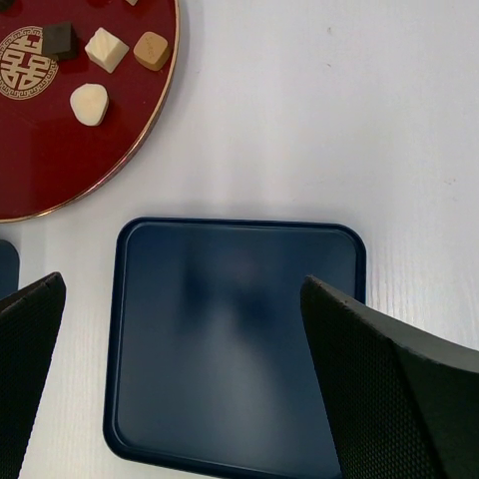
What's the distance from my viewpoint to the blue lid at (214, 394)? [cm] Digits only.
29.2
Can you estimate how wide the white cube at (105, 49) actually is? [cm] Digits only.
3.0
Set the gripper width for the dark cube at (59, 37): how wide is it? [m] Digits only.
0.029
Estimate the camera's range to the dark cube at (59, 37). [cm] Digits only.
32.9
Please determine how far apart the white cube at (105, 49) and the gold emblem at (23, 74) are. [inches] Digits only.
3.5
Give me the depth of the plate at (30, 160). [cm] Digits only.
34.3
